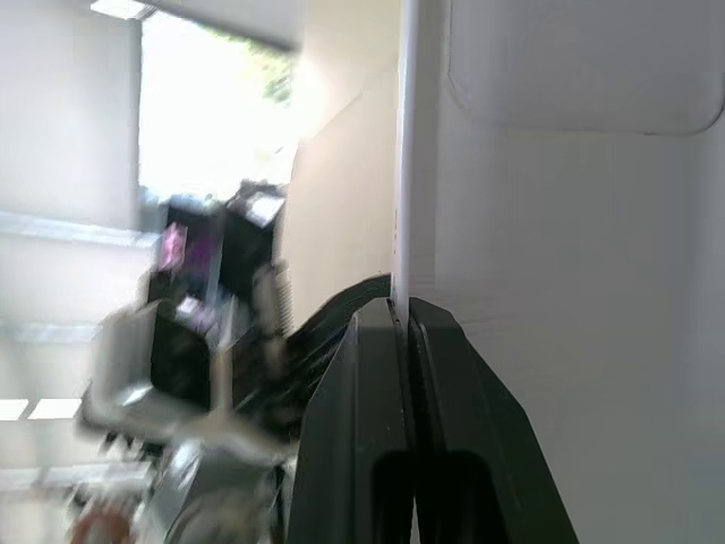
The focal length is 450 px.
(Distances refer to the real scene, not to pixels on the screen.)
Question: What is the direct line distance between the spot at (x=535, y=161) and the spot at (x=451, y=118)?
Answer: 2.6 centimeters

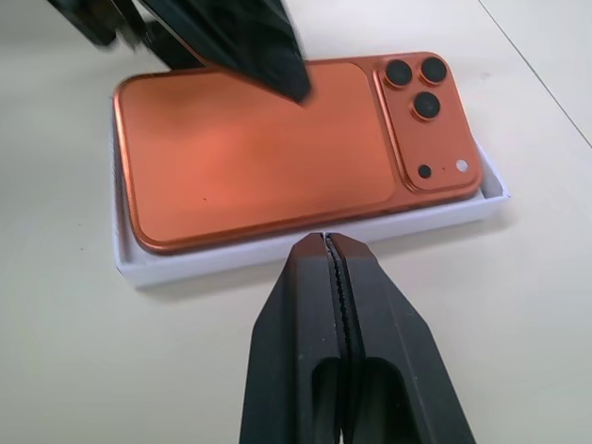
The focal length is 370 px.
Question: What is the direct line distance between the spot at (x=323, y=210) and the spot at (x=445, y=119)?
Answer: 8.0 centimeters

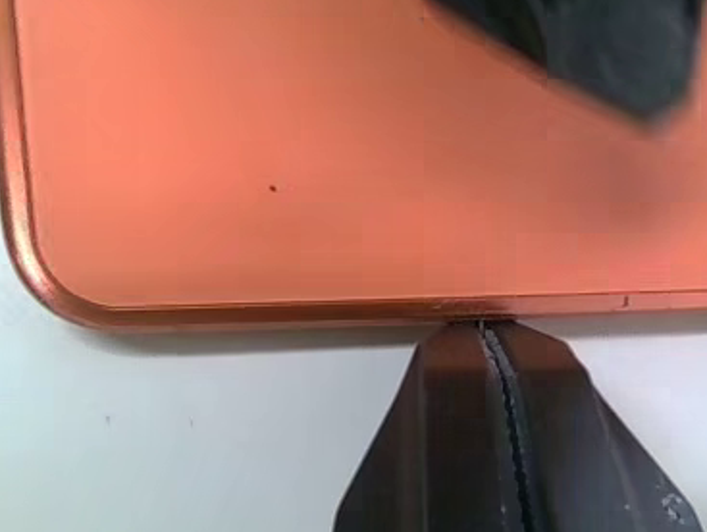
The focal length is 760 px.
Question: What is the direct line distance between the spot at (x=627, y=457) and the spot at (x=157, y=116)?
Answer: 6.0 centimeters

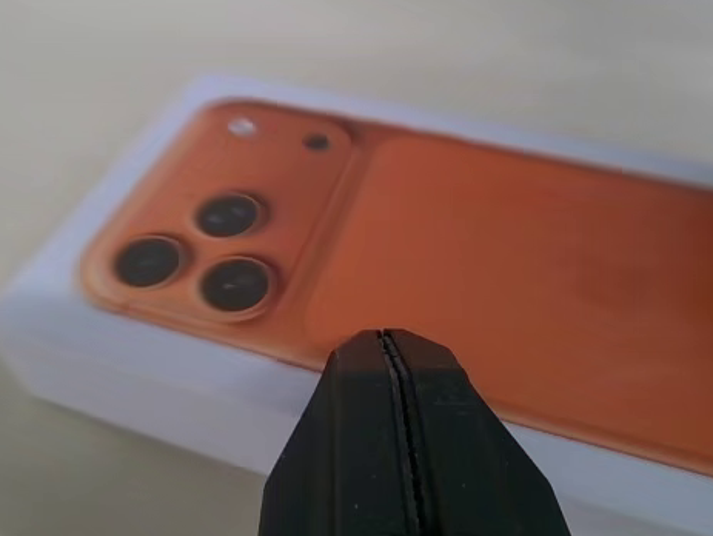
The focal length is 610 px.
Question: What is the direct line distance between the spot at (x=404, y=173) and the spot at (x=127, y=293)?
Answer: 6.4 centimeters

